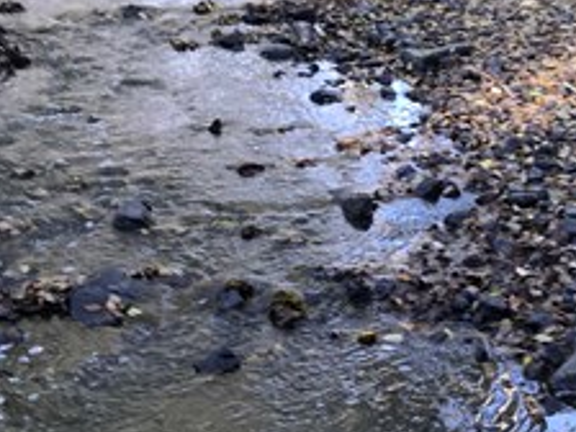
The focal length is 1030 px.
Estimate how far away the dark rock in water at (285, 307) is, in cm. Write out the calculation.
Endpoints: (287, 289), (287, 330)
Physical size ≈ 23.4 cm
Apparent size = 330 − 289 = 41 px
Distance = focal length × physical size ÷ apparent size = 1030 × 23.4 ÷ 41 = 587.9 cm
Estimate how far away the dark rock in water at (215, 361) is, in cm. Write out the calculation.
Endpoints: (195, 364), (241, 364)
Physical size ≈ 24.3 cm
Apparent size = 241 − 195 = 46 px
Distance = focal length × physical size ÷ apparent size = 1030 × 24.3 ÷ 46 = 544.1 cm
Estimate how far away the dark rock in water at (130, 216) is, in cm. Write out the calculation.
Endpoints: (112, 218), (152, 218)
Physical size ≈ 27.1 cm
Apparent size = 152 − 112 = 40 px
Distance = focal length × physical size ÷ apparent size = 1030 × 27.1 ÷ 40 = 697.8 cm
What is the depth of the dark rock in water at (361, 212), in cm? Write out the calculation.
Endpoints: (339, 205), (378, 205)
Physical size ≈ 27.3 cm
Apparent size = 378 − 339 = 39 px
Distance = focal length × physical size ÷ apparent size = 1030 × 27.3 ÷ 39 = 721.0 cm
